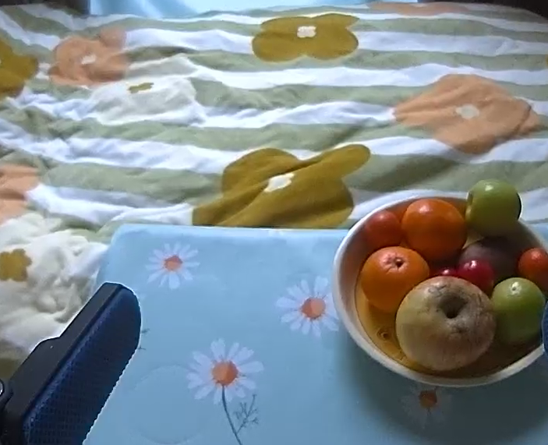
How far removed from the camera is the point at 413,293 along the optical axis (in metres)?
0.336

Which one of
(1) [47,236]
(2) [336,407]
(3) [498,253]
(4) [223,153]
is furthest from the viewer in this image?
(4) [223,153]

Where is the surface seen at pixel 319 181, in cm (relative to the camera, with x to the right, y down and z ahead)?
(7.3, -6.6, 75.9)

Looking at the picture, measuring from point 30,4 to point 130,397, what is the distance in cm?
143.4

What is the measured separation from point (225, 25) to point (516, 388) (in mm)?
1134

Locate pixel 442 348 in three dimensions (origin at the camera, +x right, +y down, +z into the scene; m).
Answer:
(0.112, 0.089, 0.308)

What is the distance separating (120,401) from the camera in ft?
1.208

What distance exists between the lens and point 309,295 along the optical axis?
16.81 inches

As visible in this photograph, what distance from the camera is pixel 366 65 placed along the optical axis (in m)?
1.025

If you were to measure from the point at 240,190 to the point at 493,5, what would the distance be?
1049 millimetres

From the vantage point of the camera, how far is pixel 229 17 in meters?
1.242

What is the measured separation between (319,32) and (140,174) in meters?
0.585

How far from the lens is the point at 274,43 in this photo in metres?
1.116

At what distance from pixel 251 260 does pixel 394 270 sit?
5.73 inches

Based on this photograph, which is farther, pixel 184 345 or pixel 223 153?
pixel 223 153

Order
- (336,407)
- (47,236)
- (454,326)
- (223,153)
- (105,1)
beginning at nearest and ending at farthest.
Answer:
(454,326), (336,407), (47,236), (223,153), (105,1)

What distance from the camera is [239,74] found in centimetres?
104.3

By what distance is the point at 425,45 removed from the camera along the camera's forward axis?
106.5cm

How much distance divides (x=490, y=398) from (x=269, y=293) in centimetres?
21.1

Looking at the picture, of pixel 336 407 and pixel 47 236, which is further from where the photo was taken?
pixel 47 236

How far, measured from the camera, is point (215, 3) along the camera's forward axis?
1517mm

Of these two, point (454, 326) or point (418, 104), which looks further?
point (418, 104)

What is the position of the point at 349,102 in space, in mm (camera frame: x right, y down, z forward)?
(151, -242, 939)
